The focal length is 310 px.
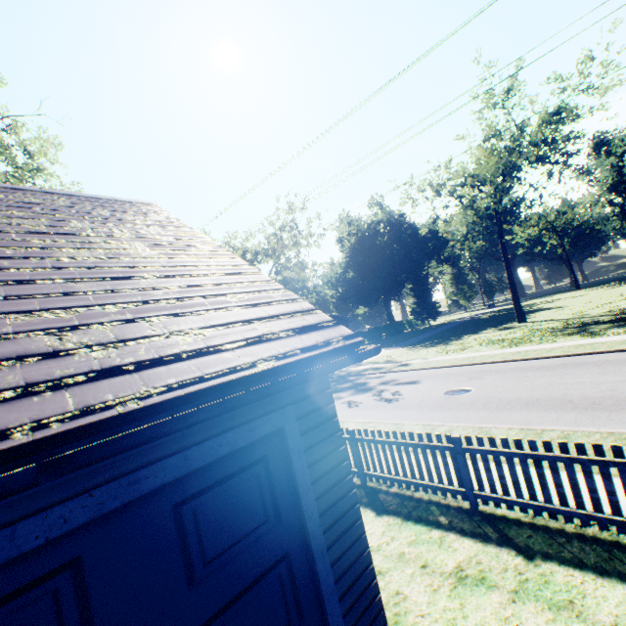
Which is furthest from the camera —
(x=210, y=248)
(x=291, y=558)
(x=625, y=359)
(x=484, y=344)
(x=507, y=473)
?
(x=484, y=344)

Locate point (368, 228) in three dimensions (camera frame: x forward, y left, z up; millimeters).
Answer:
(51844, -9154, 14014)

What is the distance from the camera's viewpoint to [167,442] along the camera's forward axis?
2.41m

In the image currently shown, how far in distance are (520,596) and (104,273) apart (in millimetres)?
6373

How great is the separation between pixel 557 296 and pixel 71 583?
234 ft

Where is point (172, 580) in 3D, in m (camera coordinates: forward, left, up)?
(2.28, 1.02, -1.95)

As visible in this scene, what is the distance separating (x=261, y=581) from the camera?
271cm

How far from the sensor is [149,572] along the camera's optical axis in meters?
2.20

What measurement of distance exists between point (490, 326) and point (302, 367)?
3714 cm

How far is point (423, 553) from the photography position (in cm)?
484

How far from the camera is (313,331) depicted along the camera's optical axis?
375 centimetres

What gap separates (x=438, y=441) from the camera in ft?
19.5

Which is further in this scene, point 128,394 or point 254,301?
point 254,301

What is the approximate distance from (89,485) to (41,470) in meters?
0.56

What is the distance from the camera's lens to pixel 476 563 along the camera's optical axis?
4.41 m

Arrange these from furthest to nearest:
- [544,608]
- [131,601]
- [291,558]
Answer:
1. [544,608]
2. [291,558]
3. [131,601]

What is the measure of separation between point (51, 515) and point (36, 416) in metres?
0.62

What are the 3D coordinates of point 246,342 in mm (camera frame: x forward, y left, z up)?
(3152, 665, -300)

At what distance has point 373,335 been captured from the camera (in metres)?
55.7

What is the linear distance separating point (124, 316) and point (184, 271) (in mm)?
1521

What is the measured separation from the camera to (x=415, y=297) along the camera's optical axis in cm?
6234

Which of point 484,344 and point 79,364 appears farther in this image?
point 484,344

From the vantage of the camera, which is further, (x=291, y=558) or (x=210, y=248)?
(x=210, y=248)
